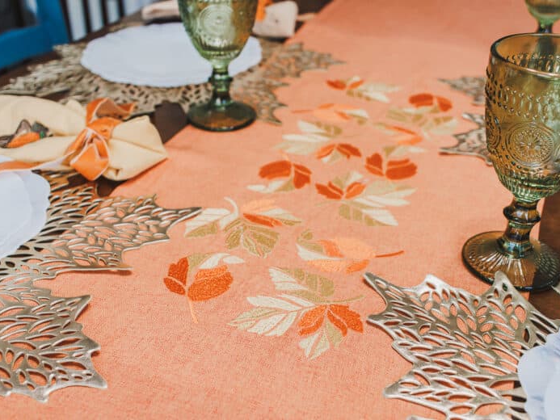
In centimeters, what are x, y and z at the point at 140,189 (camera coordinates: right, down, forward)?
(-17, -3, 68)

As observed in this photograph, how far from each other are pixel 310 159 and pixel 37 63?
0.60 m

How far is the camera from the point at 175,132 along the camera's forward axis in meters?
0.83

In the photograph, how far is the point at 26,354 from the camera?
17.1 inches

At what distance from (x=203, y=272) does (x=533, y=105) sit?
0.33 metres

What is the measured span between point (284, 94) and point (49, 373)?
2.15 feet

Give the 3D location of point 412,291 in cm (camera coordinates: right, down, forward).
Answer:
(12, 7, 51)

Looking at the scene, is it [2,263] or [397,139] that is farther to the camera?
[397,139]

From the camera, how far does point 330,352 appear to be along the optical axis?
452mm

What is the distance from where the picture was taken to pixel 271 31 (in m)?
1.20

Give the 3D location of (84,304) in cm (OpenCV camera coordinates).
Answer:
(-17, 8, 48)

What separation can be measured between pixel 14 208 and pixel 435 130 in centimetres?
59

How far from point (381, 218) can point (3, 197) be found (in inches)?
16.5

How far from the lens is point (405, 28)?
1313 millimetres

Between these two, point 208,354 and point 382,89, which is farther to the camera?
point 382,89

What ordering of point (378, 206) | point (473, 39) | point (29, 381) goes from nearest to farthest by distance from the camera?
point (29, 381) → point (378, 206) → point (473, 39)

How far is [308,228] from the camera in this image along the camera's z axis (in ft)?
2.01

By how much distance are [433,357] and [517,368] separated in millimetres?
63

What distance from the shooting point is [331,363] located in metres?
0.44

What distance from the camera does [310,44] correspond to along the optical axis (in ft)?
3.94

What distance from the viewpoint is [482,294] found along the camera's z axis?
51 centimetres

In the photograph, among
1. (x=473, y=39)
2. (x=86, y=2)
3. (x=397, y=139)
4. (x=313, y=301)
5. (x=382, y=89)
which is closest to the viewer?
(x=313, y=301)
